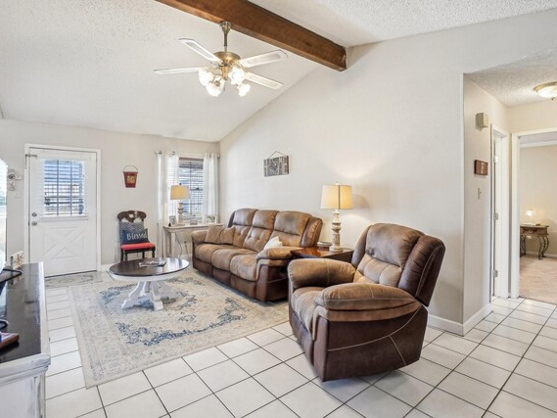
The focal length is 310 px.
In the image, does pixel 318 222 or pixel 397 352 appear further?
pixel 318 222

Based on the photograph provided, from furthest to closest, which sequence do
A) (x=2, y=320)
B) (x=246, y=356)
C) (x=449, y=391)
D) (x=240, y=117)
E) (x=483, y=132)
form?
(x=240, y=117) > (x=483, y=132) > (x=246, y=356) > (x=449, y=391) > (x=2, y=320)

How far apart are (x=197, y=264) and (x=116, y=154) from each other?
235 centimetres

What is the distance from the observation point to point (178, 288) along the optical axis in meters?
4.13

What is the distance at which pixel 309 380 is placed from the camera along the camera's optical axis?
7.11ft

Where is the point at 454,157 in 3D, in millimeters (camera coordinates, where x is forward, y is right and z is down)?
(2873, 1605, -473)

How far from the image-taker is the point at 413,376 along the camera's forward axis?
87.4 inches

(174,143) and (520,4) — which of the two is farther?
(174,143)

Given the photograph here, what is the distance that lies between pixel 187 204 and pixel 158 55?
3053 millimetres

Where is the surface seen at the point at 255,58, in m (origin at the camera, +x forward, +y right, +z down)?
(2.71, -0.20, -1.30)

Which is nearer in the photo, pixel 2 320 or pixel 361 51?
pixel 2 320

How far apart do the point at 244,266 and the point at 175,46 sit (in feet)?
8.40

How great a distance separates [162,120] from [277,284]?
3334 millimetres

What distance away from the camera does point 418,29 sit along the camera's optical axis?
2994 millimetres

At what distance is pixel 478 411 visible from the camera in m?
1.87

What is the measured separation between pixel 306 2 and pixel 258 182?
2959mm

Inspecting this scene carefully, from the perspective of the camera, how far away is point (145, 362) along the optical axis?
7.76 ft

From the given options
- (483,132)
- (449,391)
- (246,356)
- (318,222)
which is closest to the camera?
(449,391)

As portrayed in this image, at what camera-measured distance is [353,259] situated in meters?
2.92

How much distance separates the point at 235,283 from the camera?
394 cm

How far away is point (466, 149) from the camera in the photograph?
289 centimetres

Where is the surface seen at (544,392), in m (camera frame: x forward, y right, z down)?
(2.07, 1.74, 1.20)

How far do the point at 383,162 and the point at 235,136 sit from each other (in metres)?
3.25
